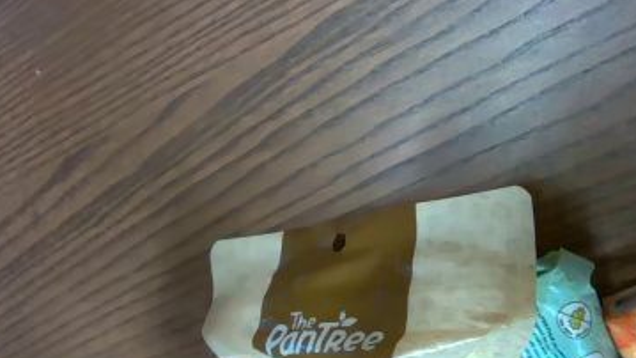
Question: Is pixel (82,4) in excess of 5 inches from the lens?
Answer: yes

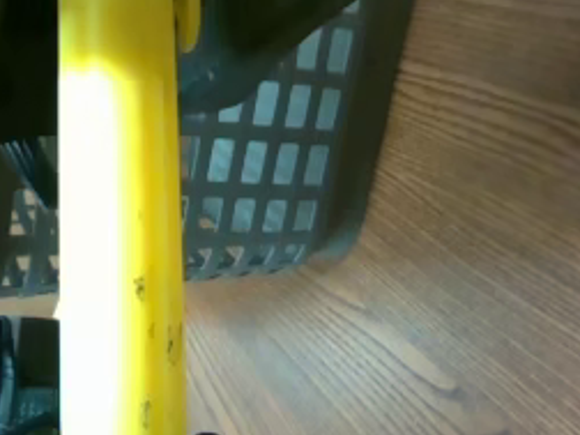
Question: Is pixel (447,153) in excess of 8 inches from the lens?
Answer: yes

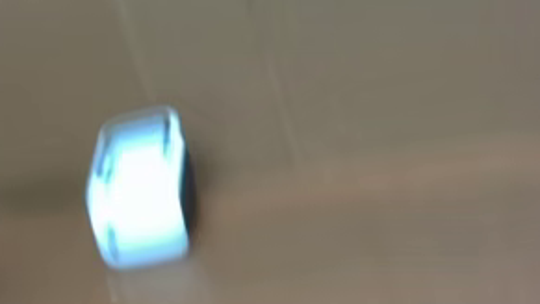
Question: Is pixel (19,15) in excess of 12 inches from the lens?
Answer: yes

